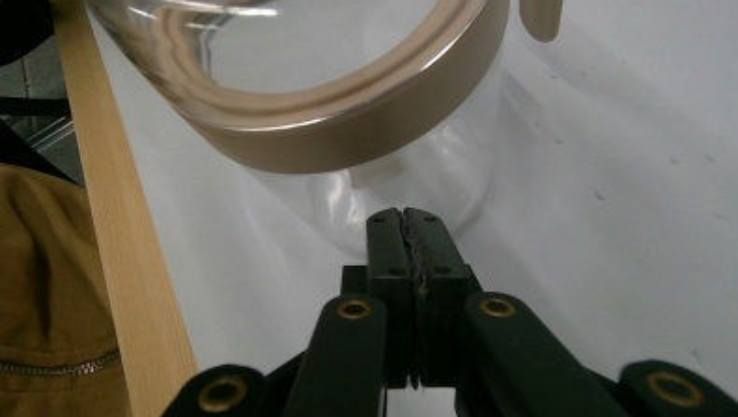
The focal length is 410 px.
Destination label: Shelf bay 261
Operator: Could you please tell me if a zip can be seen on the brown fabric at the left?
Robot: Yes, near the bottom.
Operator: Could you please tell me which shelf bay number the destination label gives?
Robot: Shelf bay 261
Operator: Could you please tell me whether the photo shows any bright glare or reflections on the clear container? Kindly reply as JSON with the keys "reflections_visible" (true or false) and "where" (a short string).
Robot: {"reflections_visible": true, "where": "on the clear, see-through surfaces"}
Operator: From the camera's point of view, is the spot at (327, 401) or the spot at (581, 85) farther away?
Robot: spot at (581, 85)
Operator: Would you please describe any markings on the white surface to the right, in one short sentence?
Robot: The white surface has a few small, dark specks or scuff marks scattered across it.
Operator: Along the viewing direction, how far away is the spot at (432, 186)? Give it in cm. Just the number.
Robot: 15.6
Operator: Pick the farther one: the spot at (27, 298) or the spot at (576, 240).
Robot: spot at (27, 298)
